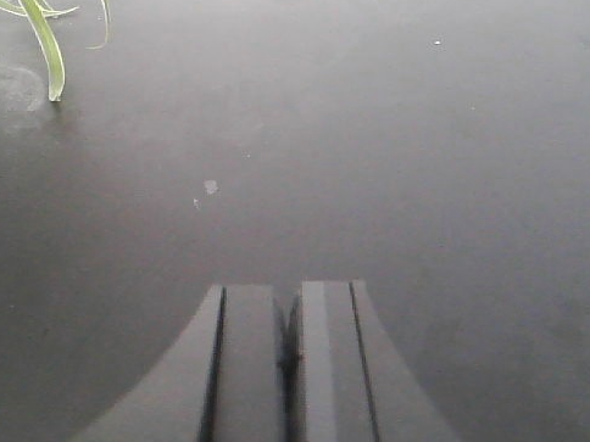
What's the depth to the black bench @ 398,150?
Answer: Relative to the camera, the black bench @ 398,150 sits at a depth of 402 millimeters.
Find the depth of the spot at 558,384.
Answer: The camera is separated from the spot at 558,384 by 263 millimeters.
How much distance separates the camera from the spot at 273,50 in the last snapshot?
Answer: The distance between the camera and the spot at 273,50 in the last snapshot comes out to 533 millimeters.
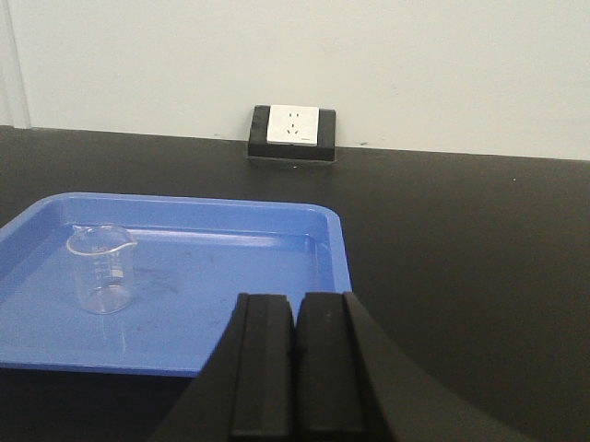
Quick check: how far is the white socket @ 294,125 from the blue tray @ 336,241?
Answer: The Euclidean distance from the white socket @ 294,125 to the blue tray @ 336,241 measures 377 millimeters.
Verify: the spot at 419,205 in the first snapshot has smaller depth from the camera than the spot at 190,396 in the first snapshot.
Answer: no
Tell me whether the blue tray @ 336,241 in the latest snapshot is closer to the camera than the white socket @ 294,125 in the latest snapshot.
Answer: yes
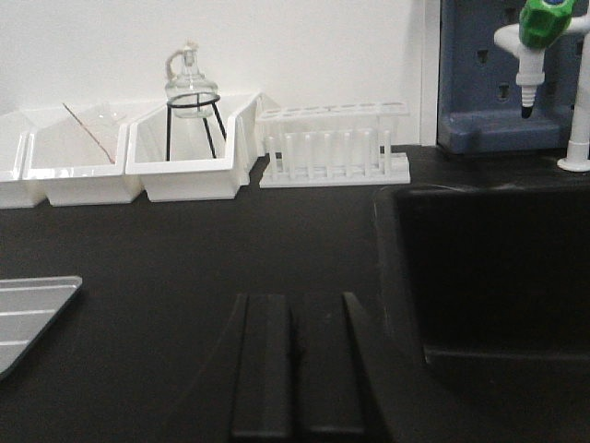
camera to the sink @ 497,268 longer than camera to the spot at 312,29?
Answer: no
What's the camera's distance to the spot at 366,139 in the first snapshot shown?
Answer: The photo places the spot at 366,139 in the first snapshot shown at a depth of 413 millimeters.
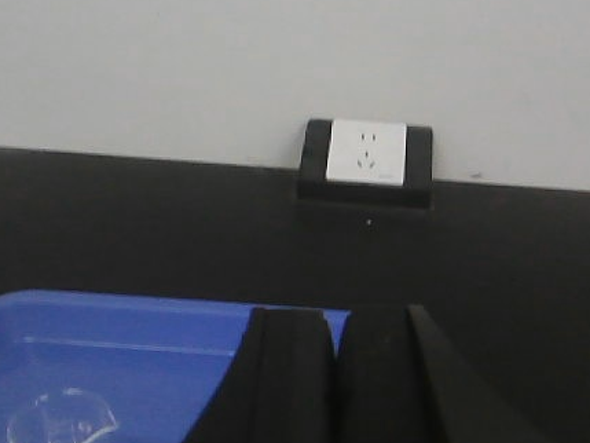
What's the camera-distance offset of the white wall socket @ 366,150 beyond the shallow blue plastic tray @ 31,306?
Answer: The extra depth of the white wall socket @ 366,150 over the shallow blue plastic tray @ 31,306 is 251 millimeters.
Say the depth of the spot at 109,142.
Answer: The camera sees the spot at 109,142 at a depth of 861 millimeters.
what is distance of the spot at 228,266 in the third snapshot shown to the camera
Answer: The camera sees the spot at 228,266 in the third snapshot shown at a depth of 500 millimeters.
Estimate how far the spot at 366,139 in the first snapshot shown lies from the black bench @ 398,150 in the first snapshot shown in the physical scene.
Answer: distance from the black bench @ 398,150 in the first snapshot shown to the spot at 366,139 in the first snapshot shown is roughly 24 millimeters
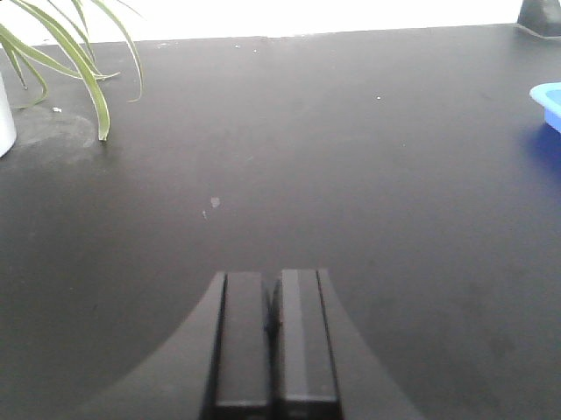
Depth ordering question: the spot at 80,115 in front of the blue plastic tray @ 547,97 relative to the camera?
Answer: no
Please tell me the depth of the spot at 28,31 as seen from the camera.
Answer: From the look of it, the spot at 28,31 is 774 millimeters from the camera.
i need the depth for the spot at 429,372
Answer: In this image, the depth of the spot at 429,372 is roughly 241 millimeters.
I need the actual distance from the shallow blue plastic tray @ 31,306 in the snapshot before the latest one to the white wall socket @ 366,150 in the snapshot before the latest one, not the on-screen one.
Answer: Between the shallow blue plastic tray @ 31,306 in the snapshot before the latest one and the white wall socket @ 366,150 in the snapshot before the latest one, the distance is 394 millimeters.
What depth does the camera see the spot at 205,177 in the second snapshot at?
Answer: The spot at 205,177 in the second snapshot has a depth from the camera of 672 millimeters.
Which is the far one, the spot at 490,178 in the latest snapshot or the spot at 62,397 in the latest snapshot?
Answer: Of the two, the spot at 490,178 in the latest snapshot and the spot at 62,397 in the latest snapshot, the farther is the spot at 490,178 in the latest snapshot.
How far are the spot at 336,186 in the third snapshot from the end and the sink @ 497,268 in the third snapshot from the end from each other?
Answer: The distance from the spot at 336,186 in the third snapshot from the end to the sink @ 497,268 in the third snapshot from the end is 255 millimeters.
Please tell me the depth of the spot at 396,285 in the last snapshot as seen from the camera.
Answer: The distance between the lens and the spot at 396,285 in the last snapshot is 293 millimeters.
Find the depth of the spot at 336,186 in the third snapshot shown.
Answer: The spot at 336,186 in the third snapshot shown appears at a camera distance of 680 millimeters.
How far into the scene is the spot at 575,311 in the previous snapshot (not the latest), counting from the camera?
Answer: The spot at 575,311 in the previous snapshot (not the latest) appears at a camera distance of 573 millimeters.
